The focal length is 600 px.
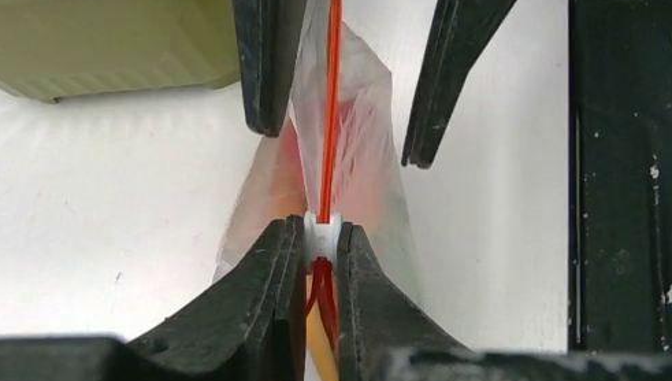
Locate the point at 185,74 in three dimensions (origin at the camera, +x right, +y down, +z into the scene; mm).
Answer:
(-105, -81, 413)

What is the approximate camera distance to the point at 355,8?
45.6 cm

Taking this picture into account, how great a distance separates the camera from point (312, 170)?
16.4 cm

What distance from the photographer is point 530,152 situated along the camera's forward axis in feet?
1.311

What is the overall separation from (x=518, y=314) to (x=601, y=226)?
0.256ft

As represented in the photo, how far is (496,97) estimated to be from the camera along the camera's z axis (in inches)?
16.35

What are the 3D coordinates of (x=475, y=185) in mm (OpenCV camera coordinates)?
(94, -3, 399)

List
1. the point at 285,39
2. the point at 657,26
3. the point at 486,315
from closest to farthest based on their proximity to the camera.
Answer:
the point at 285,39, the point at 486,315, the point at 657,26

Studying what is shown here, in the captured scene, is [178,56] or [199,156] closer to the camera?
[178,56]

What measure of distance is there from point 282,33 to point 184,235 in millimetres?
294

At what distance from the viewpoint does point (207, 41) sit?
38.0 centimetres

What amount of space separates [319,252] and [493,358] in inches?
3.82

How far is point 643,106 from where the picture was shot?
0.395 m

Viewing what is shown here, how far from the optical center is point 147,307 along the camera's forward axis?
1.341ft

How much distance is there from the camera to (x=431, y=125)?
0.150 metres

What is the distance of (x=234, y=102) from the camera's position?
447mm

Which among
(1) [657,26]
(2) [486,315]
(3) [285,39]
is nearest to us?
(3) [285,39]

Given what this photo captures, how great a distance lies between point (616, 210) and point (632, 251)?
0.090ft

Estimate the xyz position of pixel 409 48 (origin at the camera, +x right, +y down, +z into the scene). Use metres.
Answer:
(0.055, -0.106, 0.438)

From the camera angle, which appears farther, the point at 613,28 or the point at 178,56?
the point at 613,28

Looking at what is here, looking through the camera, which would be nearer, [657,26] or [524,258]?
[524,258]

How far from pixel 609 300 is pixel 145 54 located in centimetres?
32.8

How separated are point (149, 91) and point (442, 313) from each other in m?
0.276
